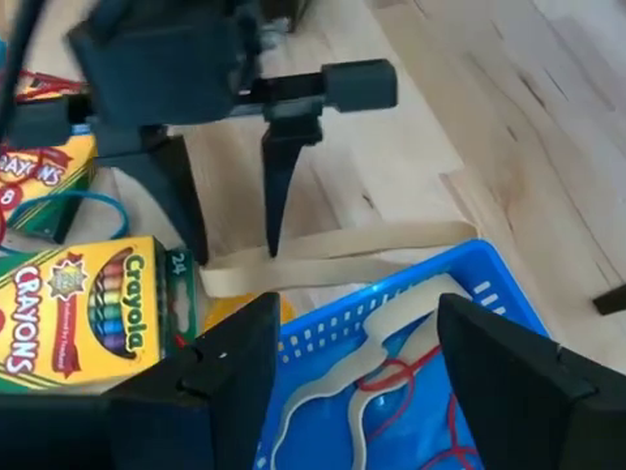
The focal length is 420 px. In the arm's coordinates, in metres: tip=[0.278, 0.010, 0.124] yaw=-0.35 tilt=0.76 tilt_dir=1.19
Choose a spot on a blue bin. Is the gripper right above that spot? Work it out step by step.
Blue bin: at (324, 334)
Going straight down, the gripper lands at: (330, 368)
Error right in the picture ≈ -0.004 m
Error up in the picture ≈ 0.013 m
Picture right, in the arm's axes = (cos(yaw), sin(yaw)) = (cos(-0.35), sin(-0.35)) = (0.939, -0.343)
Picture up, in the arm's axes = (-sin(yaw), cos(yaw)) = (0.343, 0.939)
Move = error right × picture right + error up × picture up = -0.004 × (0.939, -0.343) + 0.013 × (0.343, 0.939) = (0.001, 0.014) m
New position = tip + move = (0.278, 0.010) + (0.001, 0.014) = (0.279, 0.024) m
Length of the move = √(0.001² + 0.014²) = 0.014 m
Lined up (within 0.02 m)? 0.014 < 0.02, so yes
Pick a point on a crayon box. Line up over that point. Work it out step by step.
Crayon box: at (63, 320)
Going straight down, the gripper lands at: (330, 368)
Error right in the picture ≈ -0.139 m
Error up in the picture ≈ 0.019 m
Picture right, in the arm's axes = (cos(yaw), sin(yaw)) = (cos(-0.35), sin(-0.35)) = (0.939, -0.343)
Picture up, in the arm's axes = (-sin(yaw), cos(yaw)) = (0.343, 0.939)
Move = error right × picture right + error up × picture up = -0.139 × (0.939, -0.343) + 0.019 × (0.343, 0.939) = (-0.124, 0.066) m
New position = tip + move = (0.278, 0.010) + (-0.124, 0.066) = (0.154, 0.076) m
Length of the move = √((-0.124)² + 0.066²) = 0.140 m
Already lined up (within 0.02 m)? 0.140 ≥ 0.02, so no
